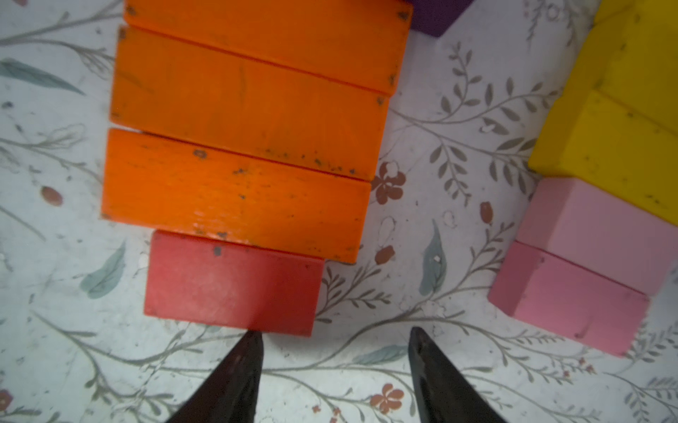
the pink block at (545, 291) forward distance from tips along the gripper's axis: 0.011 metres
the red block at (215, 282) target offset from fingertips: 0.044 metres to the left, 0.027 metres up, 0.003 metres forward
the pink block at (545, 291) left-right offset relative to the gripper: 0.085 metres to the right
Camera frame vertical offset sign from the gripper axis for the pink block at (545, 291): Up
